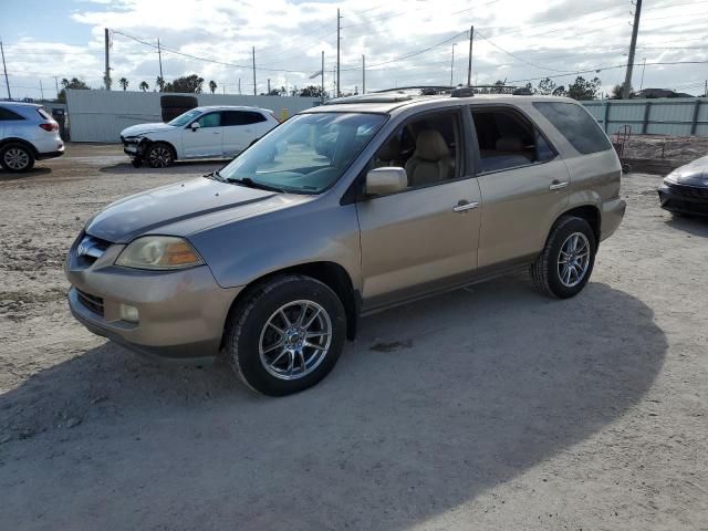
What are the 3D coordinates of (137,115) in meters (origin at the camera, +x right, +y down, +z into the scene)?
(-11.75, -8.14, 30.34)

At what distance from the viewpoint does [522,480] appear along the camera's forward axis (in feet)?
9.03

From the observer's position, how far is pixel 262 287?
3322 mm

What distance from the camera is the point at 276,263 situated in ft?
10.8

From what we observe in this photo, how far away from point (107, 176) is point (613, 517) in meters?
13.7

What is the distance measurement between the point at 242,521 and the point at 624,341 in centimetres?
322

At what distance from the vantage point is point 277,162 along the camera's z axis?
4.29 m

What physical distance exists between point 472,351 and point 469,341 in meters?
0.18

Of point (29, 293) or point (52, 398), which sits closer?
point (52, 398)

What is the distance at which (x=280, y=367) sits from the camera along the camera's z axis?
3.58 meters

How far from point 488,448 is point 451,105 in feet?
8.39

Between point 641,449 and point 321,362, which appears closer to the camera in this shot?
point 641,449

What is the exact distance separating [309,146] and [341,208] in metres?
0.92

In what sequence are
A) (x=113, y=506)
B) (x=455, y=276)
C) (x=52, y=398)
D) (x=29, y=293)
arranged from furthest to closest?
(x=29, y=293), (x=455, y=276), (x=52, y=398), (x=113, y=506)

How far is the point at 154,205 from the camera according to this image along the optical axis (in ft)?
12.1

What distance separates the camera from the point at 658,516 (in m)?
2.52

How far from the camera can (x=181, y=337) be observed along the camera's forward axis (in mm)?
3131

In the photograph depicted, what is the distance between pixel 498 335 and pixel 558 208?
129 centimetres

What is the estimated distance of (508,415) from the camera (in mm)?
3318

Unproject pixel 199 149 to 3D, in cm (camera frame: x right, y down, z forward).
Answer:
(-445, -333, 1611)

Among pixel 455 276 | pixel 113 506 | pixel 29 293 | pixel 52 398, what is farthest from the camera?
pixel 29 293

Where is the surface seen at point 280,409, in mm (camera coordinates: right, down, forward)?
(-446, 874, 3383)

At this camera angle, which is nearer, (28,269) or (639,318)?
(639,318)
